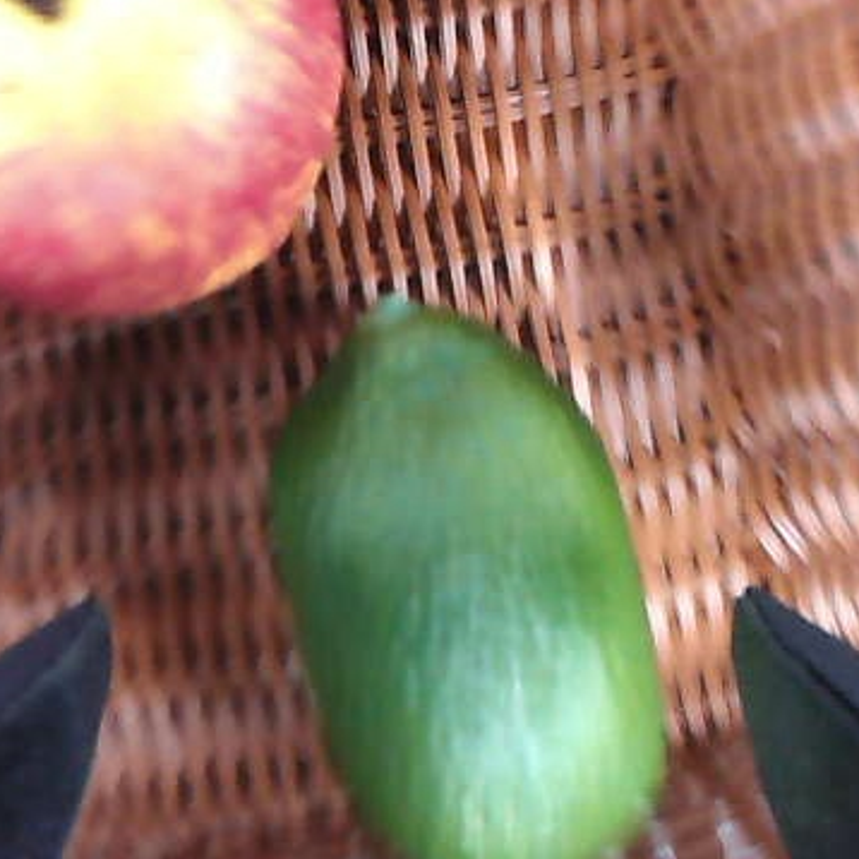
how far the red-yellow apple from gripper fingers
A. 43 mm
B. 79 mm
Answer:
B.
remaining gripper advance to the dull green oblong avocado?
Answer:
13 mm.
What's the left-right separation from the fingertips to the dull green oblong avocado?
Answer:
5 mm to the right.
